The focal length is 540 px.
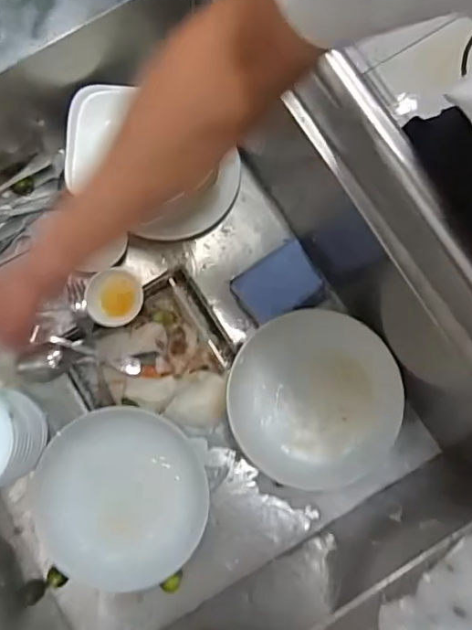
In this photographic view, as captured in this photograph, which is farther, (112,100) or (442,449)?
(442,449)

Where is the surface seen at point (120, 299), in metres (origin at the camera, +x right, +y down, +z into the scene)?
(-0.151, -0.020, 0.688)

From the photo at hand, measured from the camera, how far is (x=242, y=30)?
0.312 metres

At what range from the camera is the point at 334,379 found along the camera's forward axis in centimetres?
67.8

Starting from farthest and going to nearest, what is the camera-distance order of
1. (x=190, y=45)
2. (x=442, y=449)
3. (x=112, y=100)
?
(x=442, y=449), (x=112, y=100), (x=190, y=45)

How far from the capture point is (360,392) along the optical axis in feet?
2.236

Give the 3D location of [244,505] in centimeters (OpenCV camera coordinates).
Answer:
(0.7, 23.6, 68.0)

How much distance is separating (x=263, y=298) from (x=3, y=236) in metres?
0.358

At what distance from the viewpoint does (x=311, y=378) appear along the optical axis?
0.671 metres

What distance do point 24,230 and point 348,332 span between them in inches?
17.26

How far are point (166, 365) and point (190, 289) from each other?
0.109m

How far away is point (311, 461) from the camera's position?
0.660 meters

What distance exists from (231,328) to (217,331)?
1.02 inches

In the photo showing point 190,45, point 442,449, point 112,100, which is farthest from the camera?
point 442,449

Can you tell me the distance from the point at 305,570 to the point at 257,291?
1.127ft

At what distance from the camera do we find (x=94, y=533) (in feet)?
2.090

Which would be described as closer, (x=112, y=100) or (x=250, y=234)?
(x=112, y=100)

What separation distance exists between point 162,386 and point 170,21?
1.514 ft

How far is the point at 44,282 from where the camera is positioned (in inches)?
16.17

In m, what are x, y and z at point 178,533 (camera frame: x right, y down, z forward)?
(-0.072, 0.264, 0.653)

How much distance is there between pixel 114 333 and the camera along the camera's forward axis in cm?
72.6

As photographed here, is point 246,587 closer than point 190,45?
No

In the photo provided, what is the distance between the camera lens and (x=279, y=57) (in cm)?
32.2
